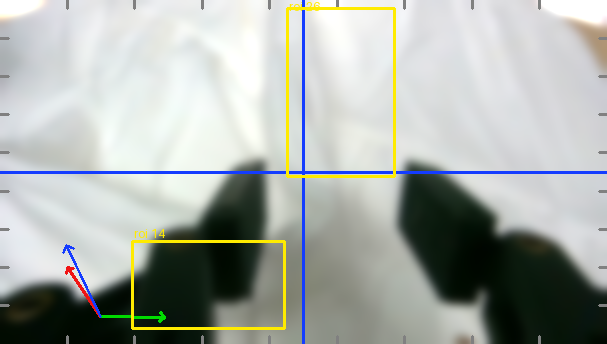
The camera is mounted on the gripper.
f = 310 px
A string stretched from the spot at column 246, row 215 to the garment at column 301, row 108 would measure 16.6 cm.
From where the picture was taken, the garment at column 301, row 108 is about 23.5 cm away.
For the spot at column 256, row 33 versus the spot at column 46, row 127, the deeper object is the spot at column 256, row 33.
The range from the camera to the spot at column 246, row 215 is 8.0 cm.
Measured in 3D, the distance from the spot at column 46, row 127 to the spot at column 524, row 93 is 37.5 cm.
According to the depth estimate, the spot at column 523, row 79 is 27.0 cm from the camera.
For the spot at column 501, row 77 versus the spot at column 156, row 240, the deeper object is the spot at column 501, row 77.
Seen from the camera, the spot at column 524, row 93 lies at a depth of 26.0 cm.
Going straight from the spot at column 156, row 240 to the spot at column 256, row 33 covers 26.2 cm.
